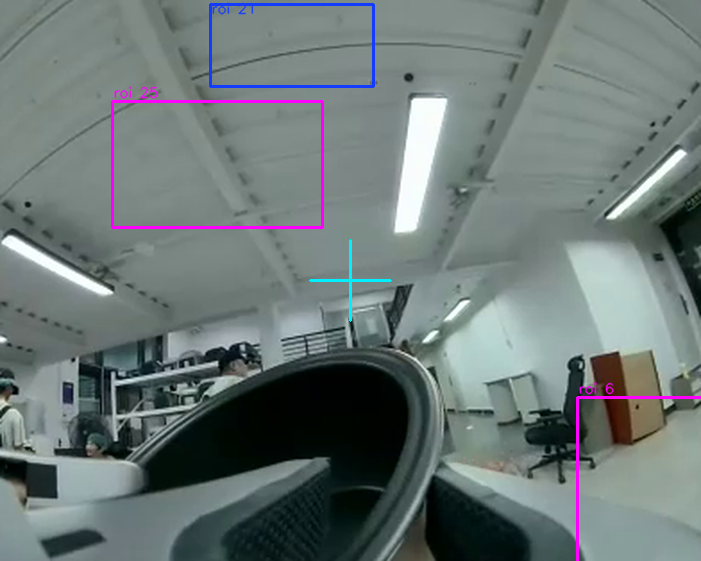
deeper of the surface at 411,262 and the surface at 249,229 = The surface at 411,262
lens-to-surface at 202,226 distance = 2.2m
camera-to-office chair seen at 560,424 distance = 1.9m
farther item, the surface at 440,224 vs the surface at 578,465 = The surface at 440,224
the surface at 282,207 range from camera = 2.2m
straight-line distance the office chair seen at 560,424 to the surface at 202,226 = 3.8m
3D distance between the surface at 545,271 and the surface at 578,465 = 2.3m
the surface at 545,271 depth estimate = 3.0m
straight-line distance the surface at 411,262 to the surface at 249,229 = 2.2m
